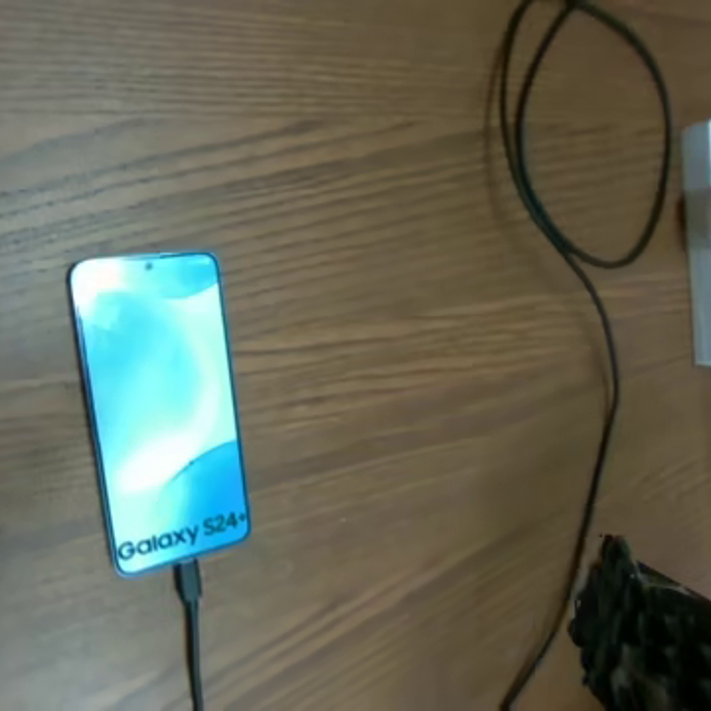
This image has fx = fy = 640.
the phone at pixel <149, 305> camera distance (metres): 0.32
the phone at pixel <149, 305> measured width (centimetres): 7
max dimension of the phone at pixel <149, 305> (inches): 6
